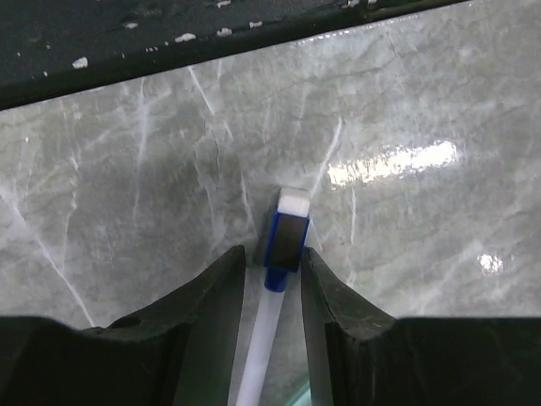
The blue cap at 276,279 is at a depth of 15.1 centimeters.
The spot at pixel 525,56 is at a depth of 13.0 centimeters.
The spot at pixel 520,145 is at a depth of 13.8 centimeters.
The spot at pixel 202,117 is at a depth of 13.9 centimeters.
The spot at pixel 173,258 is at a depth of 15.4 centimeters.
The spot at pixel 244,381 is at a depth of 16.4 centimeters.
